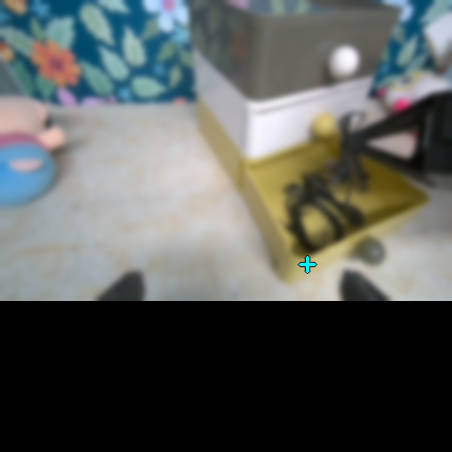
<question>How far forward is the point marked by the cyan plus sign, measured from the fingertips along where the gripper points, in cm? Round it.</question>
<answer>8 centimeters.</answer>
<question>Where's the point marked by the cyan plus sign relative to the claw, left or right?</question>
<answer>Right.</answer>
